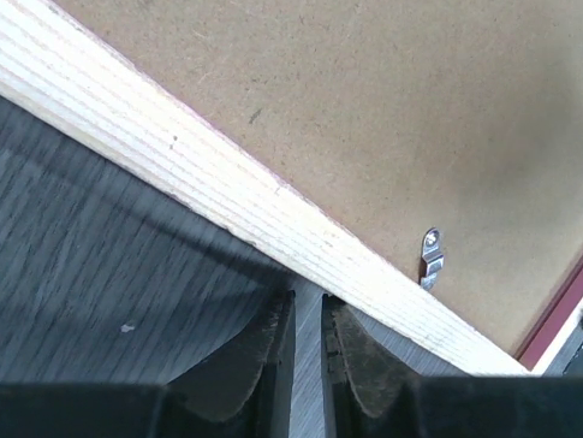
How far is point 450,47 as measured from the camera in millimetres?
142

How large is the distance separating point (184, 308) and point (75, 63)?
65 millimetres

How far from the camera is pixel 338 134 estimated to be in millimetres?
133

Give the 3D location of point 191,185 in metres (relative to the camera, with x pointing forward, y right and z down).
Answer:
(0.104, -0.019, -0.006)

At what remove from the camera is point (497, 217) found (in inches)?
7.31

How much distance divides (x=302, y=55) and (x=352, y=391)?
0.250 feet

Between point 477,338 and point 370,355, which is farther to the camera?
point 477,338

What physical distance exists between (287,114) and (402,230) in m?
0.058

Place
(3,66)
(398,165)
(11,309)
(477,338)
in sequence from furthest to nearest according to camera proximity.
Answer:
(477,338), (398,165), (11,309), (3,66)

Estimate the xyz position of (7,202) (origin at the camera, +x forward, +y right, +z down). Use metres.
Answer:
(0.099, -0.053, -0.003)

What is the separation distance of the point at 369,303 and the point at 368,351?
0.052 metres

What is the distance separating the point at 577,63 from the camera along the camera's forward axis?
178 millimetres

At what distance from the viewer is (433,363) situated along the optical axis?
7.72 inches

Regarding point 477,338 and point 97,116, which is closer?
point 97,116

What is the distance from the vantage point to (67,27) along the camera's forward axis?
0.087 m

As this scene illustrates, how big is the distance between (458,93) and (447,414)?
0.135 m

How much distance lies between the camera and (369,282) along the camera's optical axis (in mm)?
145

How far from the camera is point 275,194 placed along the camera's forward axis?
0.382 ft

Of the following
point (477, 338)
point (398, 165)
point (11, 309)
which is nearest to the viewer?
point (11, 309)

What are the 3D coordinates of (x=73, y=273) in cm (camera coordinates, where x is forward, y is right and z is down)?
(11.2, -4.6, 1.2)

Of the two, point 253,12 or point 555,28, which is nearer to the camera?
point 253,12

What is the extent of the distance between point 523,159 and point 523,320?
86 mm

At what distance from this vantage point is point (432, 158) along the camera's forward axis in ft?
0.508
